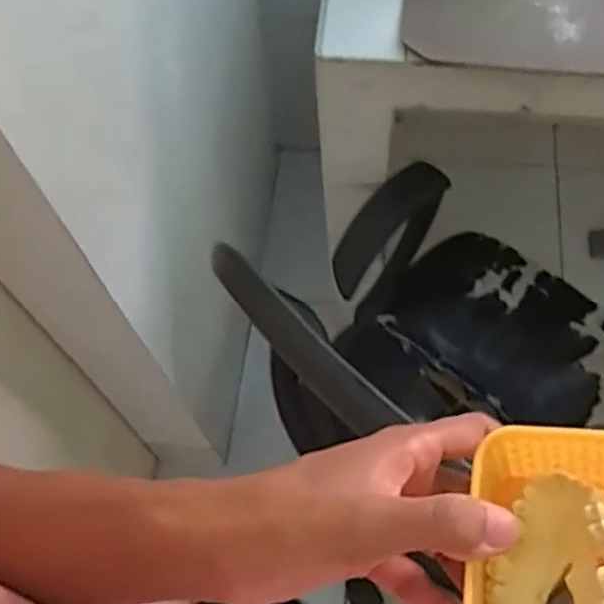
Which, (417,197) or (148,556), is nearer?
(148,556)

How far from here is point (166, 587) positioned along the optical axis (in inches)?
12.31

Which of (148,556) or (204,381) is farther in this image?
(204,381)

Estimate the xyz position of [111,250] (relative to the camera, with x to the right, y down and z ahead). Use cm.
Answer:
(-19.6, -5.6, 77.5)

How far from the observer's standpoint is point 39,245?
73.1 cm

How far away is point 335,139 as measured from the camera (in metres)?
0.894

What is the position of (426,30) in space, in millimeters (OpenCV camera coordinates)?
(146, -317, 830)

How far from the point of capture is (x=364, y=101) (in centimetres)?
85.5

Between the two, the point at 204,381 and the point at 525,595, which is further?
the point at 204,381

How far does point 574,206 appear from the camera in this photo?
159.4 centimetres

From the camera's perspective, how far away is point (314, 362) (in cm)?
62.9

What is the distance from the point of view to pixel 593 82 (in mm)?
796

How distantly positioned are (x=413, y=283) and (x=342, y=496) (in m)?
0.887

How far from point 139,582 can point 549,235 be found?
144.7cm

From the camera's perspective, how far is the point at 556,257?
5.178 feet

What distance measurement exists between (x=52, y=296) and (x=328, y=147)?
367mm

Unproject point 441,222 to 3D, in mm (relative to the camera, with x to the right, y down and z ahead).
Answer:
(306, -176, 1577)

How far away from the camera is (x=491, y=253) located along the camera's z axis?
1.132 m

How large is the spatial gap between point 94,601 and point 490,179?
1.463 meters

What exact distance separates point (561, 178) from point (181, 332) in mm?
1063

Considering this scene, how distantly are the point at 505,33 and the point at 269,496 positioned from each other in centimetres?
70.1
